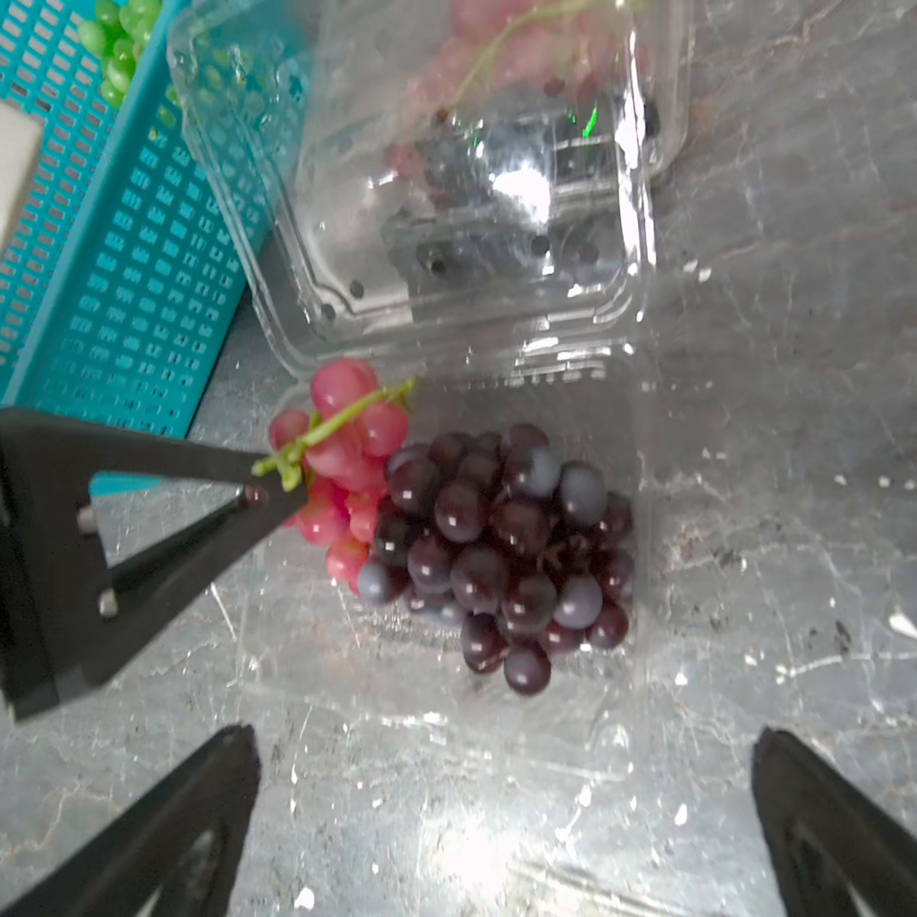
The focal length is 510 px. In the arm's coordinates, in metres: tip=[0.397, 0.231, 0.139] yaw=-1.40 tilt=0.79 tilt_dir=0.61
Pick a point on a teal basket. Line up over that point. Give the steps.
Teal basket: at (83, 329)
Where the gripper would land: (638, 666)
Gap right in the picture ≈ -0.247 m
Gap up in the picture ≈ 0.141 m
Picture right, in the arm's axes = (cos(yaw), sin(yaw)) = (cos(-1.40), sin(-1.40)) = (0.170, -0.985)
Picture up, in the arm's axes = (-sin(yaw), cos(yaw)) = (0.985, 0.170)
Move = gap right * picture right + gap up * picture up = -0.247 * (0.170, -0.985) + 0.141 * (0.985, 0.170) = (0.097, 0.267) m
Goal = tip + move = (0.397, 0.231) + (0.097, 0.267) = (0.494, 0.498) m
Length of the move = sqrt(0.097^2 + 0.267^2) = 0.284 m
Lined up before moving (within 0.02 m)? 0.284 >= 0.02, so no
